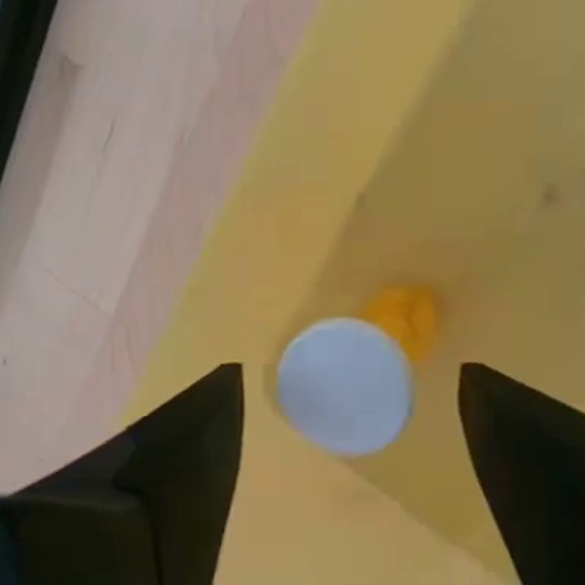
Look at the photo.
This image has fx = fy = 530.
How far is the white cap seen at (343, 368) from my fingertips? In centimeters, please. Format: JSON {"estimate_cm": 1.5}
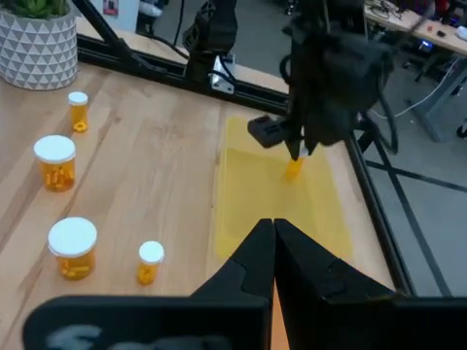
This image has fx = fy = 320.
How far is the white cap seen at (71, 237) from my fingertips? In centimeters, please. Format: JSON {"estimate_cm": 28.1}
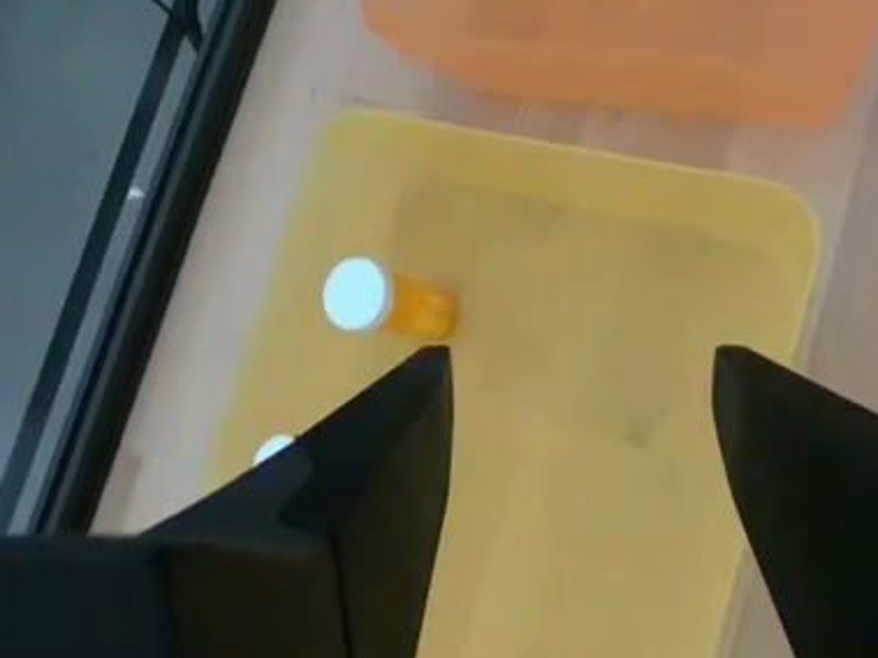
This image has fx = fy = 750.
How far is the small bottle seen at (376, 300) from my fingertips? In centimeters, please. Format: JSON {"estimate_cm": 16.4}
